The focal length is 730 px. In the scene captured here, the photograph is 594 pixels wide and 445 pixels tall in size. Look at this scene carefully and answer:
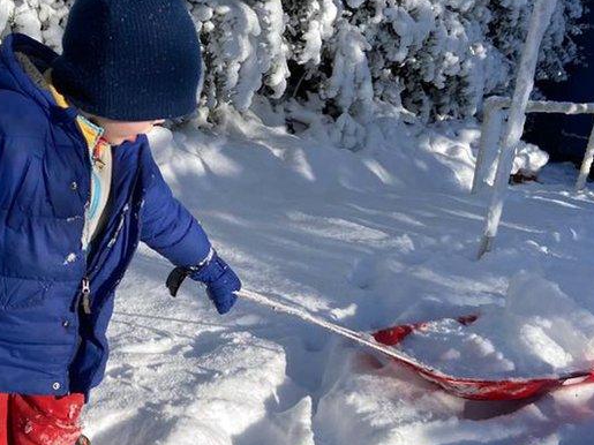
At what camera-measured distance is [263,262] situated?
12.6 feet

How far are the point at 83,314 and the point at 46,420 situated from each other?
0.26 meters

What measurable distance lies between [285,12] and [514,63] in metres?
4.49

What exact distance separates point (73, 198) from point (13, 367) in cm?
40

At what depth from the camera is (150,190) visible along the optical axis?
1771 mm

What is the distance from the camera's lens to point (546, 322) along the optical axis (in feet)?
9.34

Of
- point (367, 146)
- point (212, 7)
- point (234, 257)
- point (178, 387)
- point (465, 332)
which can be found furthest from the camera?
point (367, 146)

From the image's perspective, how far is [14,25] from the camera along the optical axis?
4551 mm

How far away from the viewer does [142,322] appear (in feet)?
9.32

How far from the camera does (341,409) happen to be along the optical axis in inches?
92.7

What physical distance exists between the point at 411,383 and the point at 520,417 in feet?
1.18

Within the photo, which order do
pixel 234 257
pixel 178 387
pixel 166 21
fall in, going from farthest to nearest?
pixel 234 257 > pixel 178 387 > pixel 166 21

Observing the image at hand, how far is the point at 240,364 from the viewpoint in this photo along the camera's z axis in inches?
99.8

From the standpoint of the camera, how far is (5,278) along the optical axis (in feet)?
4.77

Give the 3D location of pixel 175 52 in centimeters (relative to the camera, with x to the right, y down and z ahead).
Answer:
(-24, -33, 143)

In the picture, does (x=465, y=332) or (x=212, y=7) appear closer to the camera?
(x=465, y=332)

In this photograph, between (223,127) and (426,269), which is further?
(223,127)

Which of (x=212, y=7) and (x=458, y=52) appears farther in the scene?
(x=458, y=52)

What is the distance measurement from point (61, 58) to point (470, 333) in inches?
77.7

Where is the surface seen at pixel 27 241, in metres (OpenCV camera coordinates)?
(-0.55, 0.04, 1.45)

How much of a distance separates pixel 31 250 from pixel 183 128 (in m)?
4.43

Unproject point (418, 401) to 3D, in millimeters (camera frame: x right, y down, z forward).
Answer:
(398, 597, 2454)

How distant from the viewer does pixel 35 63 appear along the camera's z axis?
157 centimetres
